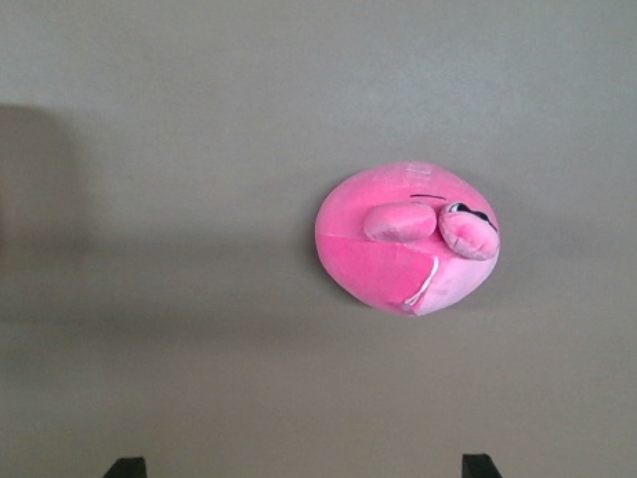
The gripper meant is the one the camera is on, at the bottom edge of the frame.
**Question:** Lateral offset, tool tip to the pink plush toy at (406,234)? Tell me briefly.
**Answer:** Should be 6.8 centimeters to the right.

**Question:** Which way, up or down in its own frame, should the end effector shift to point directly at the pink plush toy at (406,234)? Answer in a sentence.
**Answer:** Go up.

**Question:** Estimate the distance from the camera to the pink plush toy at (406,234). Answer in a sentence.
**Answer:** It's roughly 43.8 centimeters from the lens.

